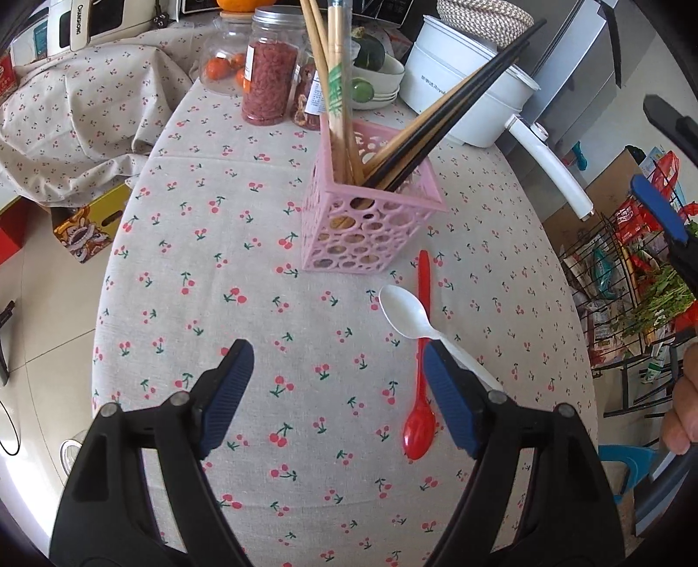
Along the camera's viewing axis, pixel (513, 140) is 46.8 centimetres out.
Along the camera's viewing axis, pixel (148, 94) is 28.8 centimetres out.
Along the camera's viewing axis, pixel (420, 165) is 16.8 centimetres out.
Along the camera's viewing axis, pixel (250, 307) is 19.0 centimetres out.
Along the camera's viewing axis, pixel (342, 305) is 21.0 centimetres out.
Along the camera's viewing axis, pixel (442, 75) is 29.6 centimetres out.
